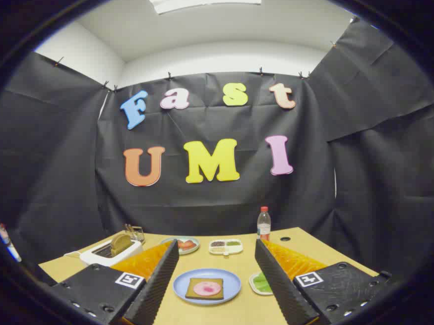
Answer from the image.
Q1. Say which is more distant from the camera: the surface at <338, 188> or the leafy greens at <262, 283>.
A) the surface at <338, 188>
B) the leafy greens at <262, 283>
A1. A

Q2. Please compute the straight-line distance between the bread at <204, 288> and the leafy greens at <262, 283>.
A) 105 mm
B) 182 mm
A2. B

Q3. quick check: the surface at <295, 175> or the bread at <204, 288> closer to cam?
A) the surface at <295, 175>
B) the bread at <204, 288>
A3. B

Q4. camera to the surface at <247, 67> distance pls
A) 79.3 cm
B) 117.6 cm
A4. B

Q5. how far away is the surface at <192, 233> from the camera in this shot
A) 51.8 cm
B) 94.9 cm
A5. B

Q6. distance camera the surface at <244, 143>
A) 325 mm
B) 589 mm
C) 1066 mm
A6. C

